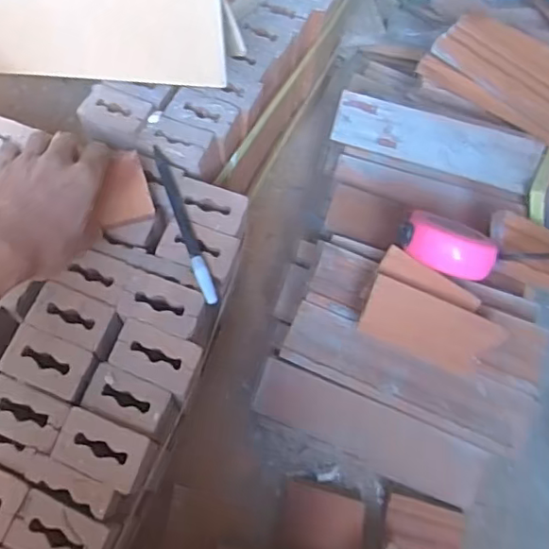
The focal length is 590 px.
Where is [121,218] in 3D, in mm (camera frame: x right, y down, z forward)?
(-123, -45, 458)

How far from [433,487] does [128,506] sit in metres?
0.319

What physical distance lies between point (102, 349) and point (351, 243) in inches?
11.39

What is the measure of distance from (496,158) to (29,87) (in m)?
0.637

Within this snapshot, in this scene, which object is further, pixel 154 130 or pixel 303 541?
pixel 303 541

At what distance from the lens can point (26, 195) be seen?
1.211 feet

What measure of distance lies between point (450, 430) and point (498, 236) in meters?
0.196

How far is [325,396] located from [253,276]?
0.150m

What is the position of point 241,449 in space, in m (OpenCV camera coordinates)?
(-0.037, 0.178, 0.649)

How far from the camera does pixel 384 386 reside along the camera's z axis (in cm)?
62.2

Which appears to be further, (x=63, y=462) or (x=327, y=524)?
(x=327, y=524)

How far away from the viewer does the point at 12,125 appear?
510mm

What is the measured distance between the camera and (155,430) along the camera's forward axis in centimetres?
43.7

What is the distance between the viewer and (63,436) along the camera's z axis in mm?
426

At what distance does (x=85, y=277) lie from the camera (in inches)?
18.38

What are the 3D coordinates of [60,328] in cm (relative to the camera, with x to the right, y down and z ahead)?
(-16.5, 4.1, 44.9)

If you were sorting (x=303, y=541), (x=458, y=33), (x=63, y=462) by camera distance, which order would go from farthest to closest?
(x=458, y=33)
(x=303, y=541)
(x=63, y=462)

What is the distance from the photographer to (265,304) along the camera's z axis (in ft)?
2.238

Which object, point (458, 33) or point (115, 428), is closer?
point (115, 428)

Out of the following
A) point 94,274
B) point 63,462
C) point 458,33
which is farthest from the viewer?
point 458,33

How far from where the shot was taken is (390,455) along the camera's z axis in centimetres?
64.2

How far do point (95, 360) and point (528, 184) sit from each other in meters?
0.500

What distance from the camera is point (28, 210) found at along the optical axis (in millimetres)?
364
